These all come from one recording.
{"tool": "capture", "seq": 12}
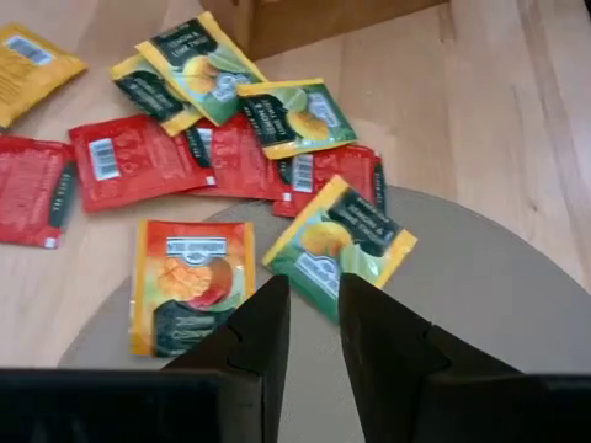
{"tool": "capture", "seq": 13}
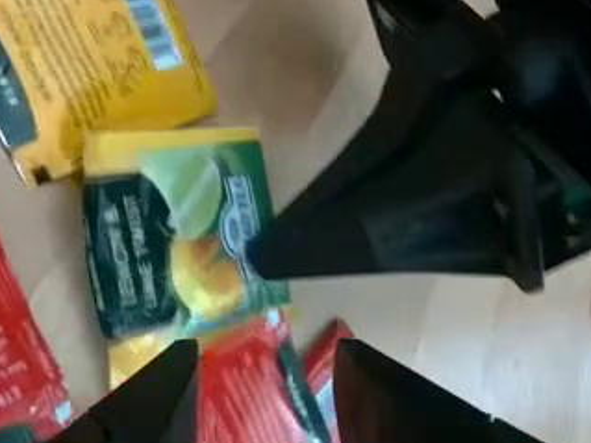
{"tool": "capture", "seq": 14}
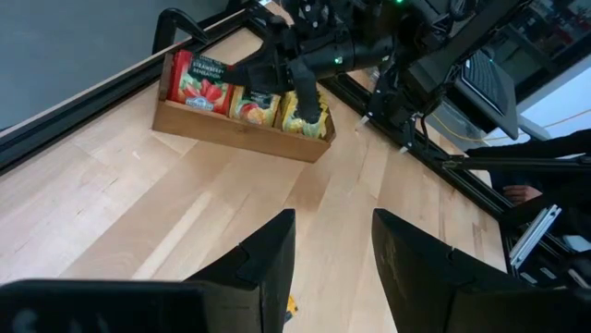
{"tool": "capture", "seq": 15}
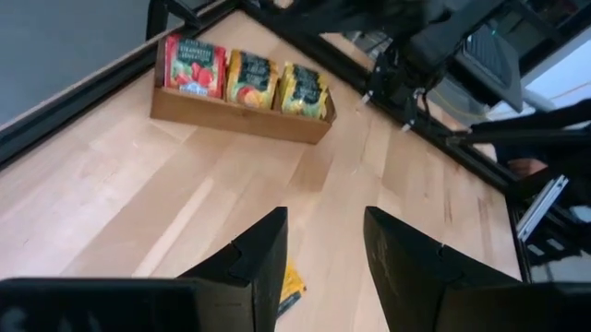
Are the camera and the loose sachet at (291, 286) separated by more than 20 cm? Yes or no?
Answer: yes
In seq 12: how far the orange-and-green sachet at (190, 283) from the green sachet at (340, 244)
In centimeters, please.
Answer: about 9.1 cm
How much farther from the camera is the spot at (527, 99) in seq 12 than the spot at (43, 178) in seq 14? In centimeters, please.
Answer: 7.9 cm
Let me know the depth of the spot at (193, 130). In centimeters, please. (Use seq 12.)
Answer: about 25.5 cm
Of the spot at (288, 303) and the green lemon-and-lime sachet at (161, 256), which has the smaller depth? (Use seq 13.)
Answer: the green lemon-and-lime sachet at (161, 256)
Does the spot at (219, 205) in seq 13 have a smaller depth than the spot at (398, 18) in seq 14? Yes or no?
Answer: yes
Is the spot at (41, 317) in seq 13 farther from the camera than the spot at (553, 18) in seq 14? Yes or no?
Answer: no
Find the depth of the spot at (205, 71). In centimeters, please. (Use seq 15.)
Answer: about 37.1 cm
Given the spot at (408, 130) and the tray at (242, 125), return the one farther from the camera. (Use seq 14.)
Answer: the spot at (408, 130)
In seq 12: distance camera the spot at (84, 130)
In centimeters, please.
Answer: about 23.7 cm
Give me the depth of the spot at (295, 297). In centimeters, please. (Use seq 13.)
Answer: about 20.9 cm
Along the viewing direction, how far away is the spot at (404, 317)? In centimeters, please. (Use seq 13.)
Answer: about 25.6 cm
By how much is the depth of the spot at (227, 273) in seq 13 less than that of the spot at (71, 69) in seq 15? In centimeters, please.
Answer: 111.0 cm
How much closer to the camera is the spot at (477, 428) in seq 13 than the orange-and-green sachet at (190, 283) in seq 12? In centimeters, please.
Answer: 14.0 cm
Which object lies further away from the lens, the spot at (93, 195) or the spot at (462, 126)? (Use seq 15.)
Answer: the spot at (462, 126)
